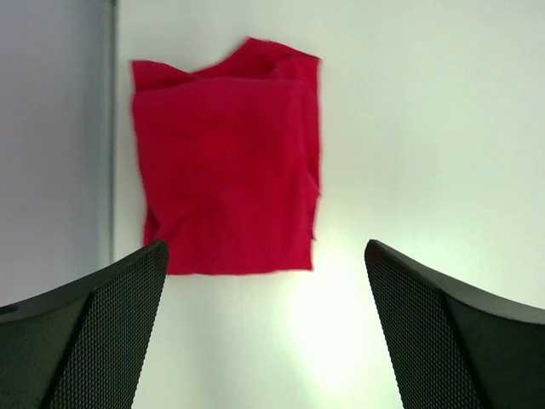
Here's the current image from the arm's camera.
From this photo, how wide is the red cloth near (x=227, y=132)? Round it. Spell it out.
Nineteen centimetres
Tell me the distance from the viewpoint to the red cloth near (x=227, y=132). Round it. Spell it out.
Thirty-three centimetres
